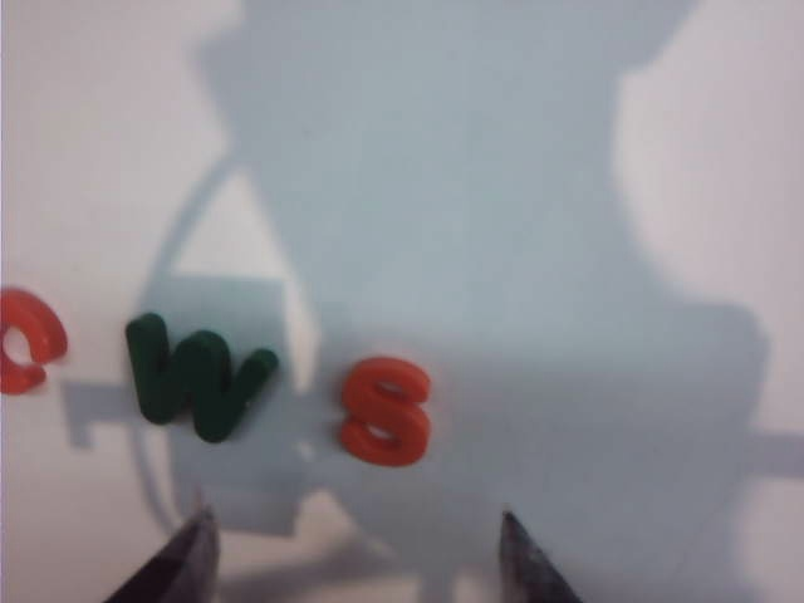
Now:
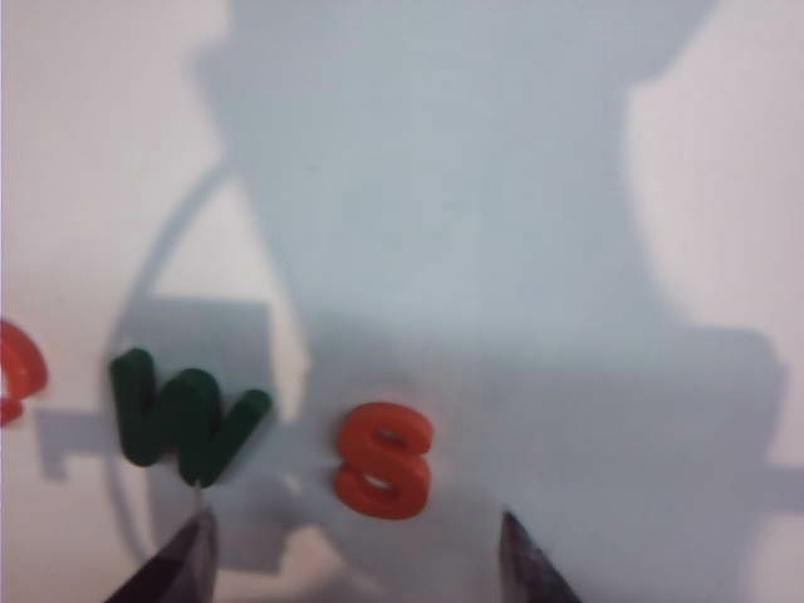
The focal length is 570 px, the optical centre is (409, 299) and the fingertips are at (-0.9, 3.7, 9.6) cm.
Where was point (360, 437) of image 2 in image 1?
[362, 388]
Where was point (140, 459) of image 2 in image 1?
[156, 417]
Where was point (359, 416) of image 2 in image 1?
[361, 370]
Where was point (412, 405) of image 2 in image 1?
[411, 360]
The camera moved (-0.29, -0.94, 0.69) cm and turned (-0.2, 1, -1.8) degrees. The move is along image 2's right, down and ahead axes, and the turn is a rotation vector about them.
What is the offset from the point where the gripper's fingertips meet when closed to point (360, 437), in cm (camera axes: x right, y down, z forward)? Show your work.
In image 1: (362, 388)
Lens distortion: small
Without the rotation = (362, 388) rotated by (0.2, -1, 1.8) degrees = (349, 384)
Parallax in y = 384 - 437 = -53 px
Pixels from centre = 384 - 299 = 85 px
Depth = (focal length · move down - pixels from centre · move ahead) / parallax = (570 · (-0.94) - 85 · 0.69) / (-53) = (-535.8 - 58.65) / (-53) = -594.45 / (-53) = 11.2 cm
Right of the camera = (x - centre x) · depth / focal length = (360 - 409) · 11.2 / 570 = -1.0 cm
Down from the camera = (y - centre y) · depth / focal length = (437 - 299) · 11.2 / 570 = 2.7 cm
From the fingertips = (right, down, depth) - fingertips = (-1.0, 2.7, 11.2) - (-0.9, 3.7, 9.6) = (-0.1, -1.0, 1.6) cm
Between the fingers? no
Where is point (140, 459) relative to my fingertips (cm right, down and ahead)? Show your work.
In image 1: (156, 417)
Lens distortion: small
Without the rotation = (156, 417) rotated by (0.2, -1, 1.8) degrees = (141, 408)
Parallax in y = 408 - 459 = -51 px
Pixels from centre = 408 - 299 = 109 px
Depth = (focal length · move down - pixels from centre · move ahead) / parallax = (570 · (-0.94) - 109 · 0.69) / (-51) = (-535.8 - 75.21) / (-51) = -611.01 / (-51) = 12.0 cm
Right of the camera = (x - centre x) · depth / focal length = (140 - 409) · 12.0 / 570 = -5.7 cm
Down from the camera = (y - centre y) · depth / focal length = (459 - 299) · 12.0 / 570 = 3.4 cm
From the fingertips = (right, down, depth) - fingertips = (-5.7, 3.4, 12.0) - (-0.9, 3.7, 9.6) = (-4.8, -0.3, 2.4) cm
Between the fingers? no
